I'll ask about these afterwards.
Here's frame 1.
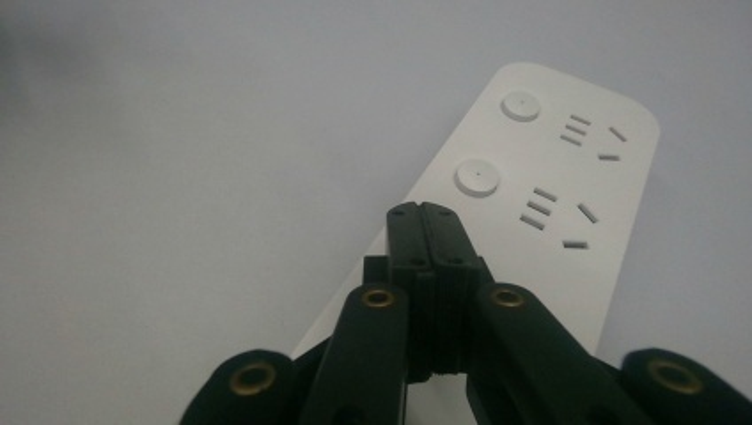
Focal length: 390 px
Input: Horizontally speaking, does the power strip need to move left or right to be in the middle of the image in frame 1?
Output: left
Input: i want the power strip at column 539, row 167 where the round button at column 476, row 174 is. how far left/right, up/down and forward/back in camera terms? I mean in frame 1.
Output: 2.4 centimeters to the left, 0.3 centimeters down, 0.5 centimeters back
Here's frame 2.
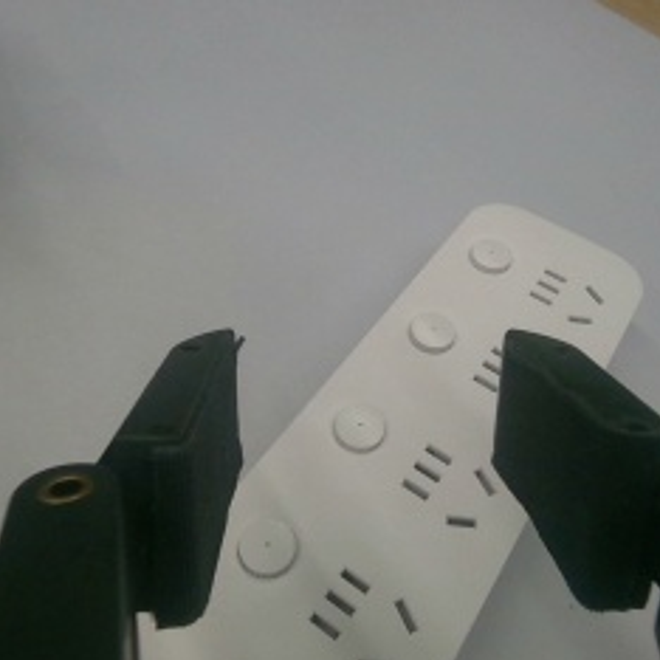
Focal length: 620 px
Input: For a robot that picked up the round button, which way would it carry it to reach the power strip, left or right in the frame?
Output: right
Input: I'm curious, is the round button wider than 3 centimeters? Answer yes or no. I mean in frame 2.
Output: no
